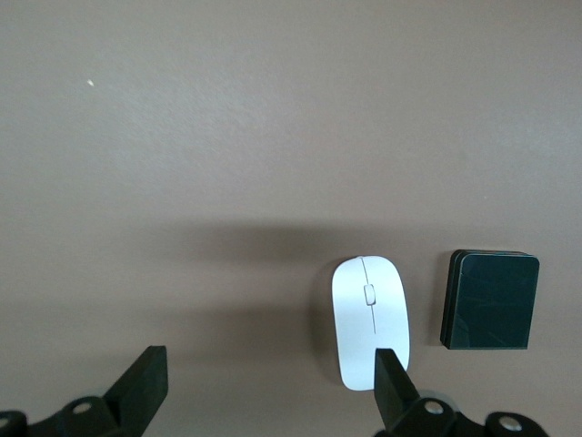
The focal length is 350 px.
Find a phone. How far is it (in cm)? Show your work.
Location: (490, 299)
Edges: (483, 349), (496, 251)
Span in pixels = √((496 − 483)² + (349 − 251)²) = 99 px
Physical span ≈ 8.8 cm
Distance from the camera = focal length × physical span / span in pixels = 350 × 8.8 / 99 = 31.1 cm
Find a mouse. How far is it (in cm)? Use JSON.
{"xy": [371, 320], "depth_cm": 27.6}
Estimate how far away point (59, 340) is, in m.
0.264
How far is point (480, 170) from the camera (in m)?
0.290
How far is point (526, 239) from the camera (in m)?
0.304
